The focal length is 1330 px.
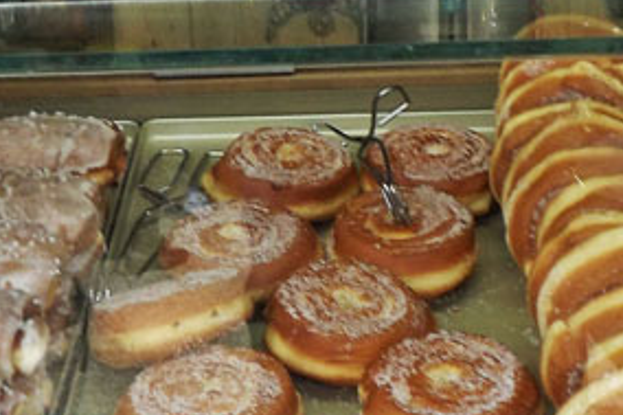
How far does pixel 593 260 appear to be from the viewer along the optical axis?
3.05 ft

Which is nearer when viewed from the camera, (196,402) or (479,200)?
(196,402)

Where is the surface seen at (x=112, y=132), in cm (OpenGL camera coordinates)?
(-16, 6, -108)

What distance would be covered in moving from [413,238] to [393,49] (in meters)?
0.28

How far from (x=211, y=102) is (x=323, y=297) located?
0.18 metres

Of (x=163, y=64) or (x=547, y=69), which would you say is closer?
(x=163, y=64)

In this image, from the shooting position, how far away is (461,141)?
116 cm

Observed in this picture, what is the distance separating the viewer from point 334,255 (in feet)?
3.51

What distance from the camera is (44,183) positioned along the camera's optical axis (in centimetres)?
103

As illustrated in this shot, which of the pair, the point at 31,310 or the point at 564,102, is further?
the point at 564,102

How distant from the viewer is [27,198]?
101 cm

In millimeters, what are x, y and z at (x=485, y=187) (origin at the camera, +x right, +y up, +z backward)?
(148, 17, -1161)

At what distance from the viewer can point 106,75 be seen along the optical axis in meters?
0.92

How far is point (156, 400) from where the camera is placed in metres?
0.90

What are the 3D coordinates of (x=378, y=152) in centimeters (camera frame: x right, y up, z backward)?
(6, 5, -116)

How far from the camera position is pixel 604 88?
103cm

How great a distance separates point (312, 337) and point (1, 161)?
29cm

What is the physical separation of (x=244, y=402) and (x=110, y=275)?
0.52 feet

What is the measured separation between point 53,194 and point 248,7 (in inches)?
8.2

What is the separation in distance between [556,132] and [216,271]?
298 mm

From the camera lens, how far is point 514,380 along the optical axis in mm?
916
